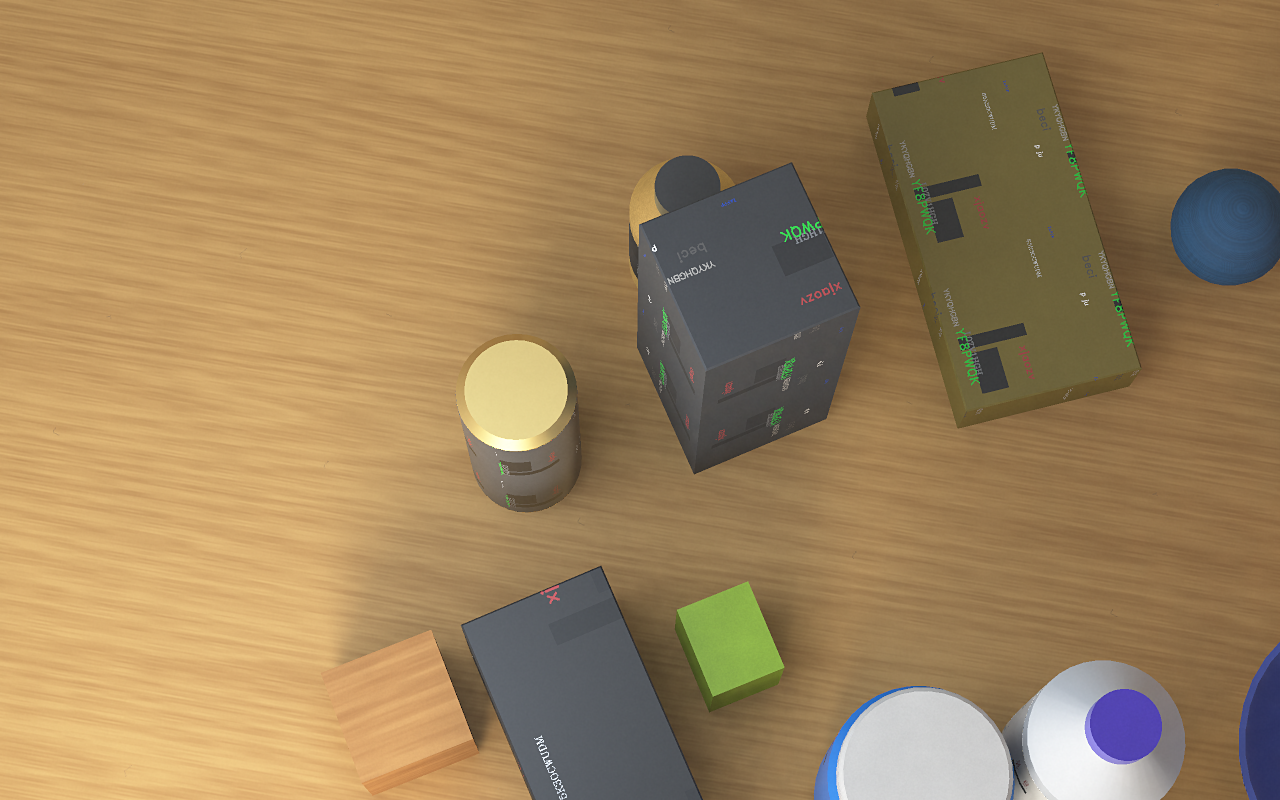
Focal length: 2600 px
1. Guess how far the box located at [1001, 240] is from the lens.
49.4 inches
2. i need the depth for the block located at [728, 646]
46.7 inches
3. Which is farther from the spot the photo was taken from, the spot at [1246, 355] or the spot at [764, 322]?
the spot at [1246, 355]
